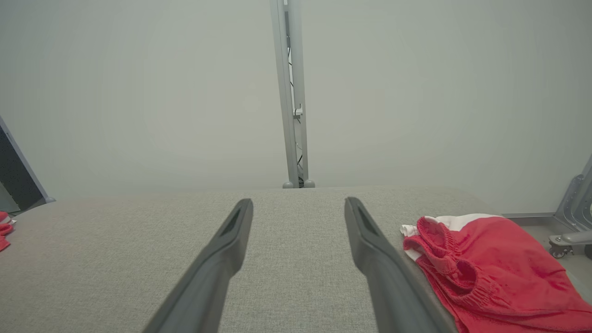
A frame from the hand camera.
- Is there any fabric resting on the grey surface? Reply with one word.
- Yes
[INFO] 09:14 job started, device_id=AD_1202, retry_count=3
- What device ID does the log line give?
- The device ID in the log line is AD_1202.
- closest to cam between the point at (267, 256) and the point at (62, 126)?
- the point at (267, 256)
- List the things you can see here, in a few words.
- Red and white cloth, grey table, metal post, gripper fingers, wall
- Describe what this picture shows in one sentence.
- Two dark gripper fingers reach over a grey textured surface with a crumpled red garment on the right and an upright metal post against a pale wall behind.
- Which is the more distant of the point at (341, 225) and the point @ (456, 111)?
- the point @ (456, 111)
- Quick one: the point at (195, 270) or the point at (153, 305), which is farther out from the camera?
- the point at (153, 305)
